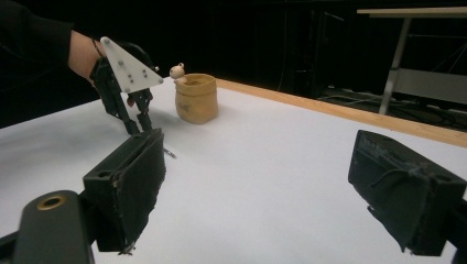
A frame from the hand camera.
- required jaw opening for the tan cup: 76 millimeters
